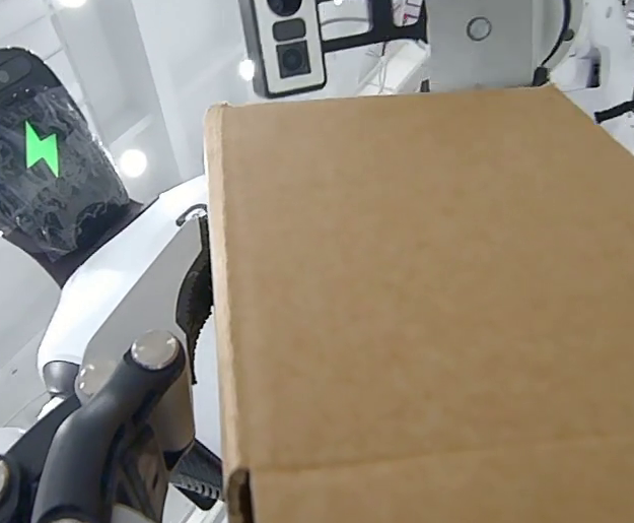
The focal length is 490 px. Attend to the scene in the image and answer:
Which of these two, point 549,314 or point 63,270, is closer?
point 549,314

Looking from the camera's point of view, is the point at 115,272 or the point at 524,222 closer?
the point at 524,222

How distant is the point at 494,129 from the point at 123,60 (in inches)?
193.80

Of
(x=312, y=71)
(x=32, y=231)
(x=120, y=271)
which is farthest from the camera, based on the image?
(x=32, y=231)

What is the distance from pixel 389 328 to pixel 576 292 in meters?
0.032

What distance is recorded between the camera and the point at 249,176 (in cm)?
10.0

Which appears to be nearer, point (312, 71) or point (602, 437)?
point (602, 437)

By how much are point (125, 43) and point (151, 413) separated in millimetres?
4881

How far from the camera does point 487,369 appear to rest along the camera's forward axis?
7.3 cm

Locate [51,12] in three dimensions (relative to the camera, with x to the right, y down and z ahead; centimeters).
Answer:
(-228.6, -211.5, 378.6)

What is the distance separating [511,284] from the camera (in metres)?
0.084

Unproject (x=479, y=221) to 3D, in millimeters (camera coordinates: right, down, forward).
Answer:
(29, -7, 94)

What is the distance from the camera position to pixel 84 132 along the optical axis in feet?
1.608

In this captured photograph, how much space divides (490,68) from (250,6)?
11.5cm

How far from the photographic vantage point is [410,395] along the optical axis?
7.0 centimetres

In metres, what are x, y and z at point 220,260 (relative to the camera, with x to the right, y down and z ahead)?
(-0.018, 0.000, 0.084)

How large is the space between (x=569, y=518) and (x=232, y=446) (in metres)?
0.041

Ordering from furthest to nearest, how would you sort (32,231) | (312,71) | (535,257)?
(32,231) → (312,71) → (535,257)

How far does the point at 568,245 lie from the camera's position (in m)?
0.091

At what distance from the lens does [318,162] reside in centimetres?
10.4

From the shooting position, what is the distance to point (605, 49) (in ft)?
1.012

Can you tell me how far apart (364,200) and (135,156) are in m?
5.244

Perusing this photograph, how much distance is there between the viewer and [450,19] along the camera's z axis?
0.185 meters
